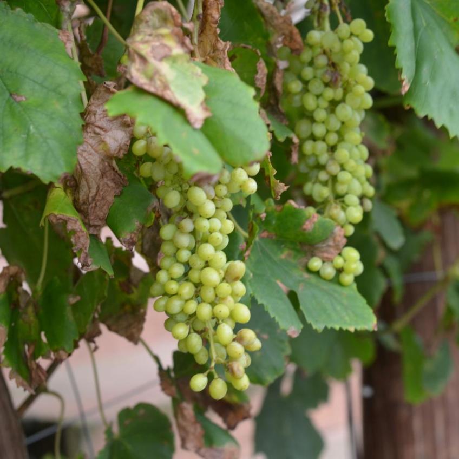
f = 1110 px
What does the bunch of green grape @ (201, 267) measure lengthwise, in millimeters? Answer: Taking its longest dimension, the bunch of green grape @ (201, 267) measures about 197 millimeters.
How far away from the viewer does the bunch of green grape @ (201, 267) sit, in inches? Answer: The bunch of green grape @ (201, 267) appears at a camera distance of 30.8 inches.
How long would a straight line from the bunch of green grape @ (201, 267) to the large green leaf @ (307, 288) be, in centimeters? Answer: The distance from the bunch of green grape @ (201, 267) to the large green leaf @ (307, 288) is 13.5 centimeters.
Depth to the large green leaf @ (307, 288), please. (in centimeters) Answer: Seen from the camera, the large green leaf @ (307, 288) lies at a depth of 89.5 centimeters.
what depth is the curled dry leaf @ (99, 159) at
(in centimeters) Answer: Along the camera's viewing axis, the curled dry leaf @ (99, 159) is 77.0 centimeters out.
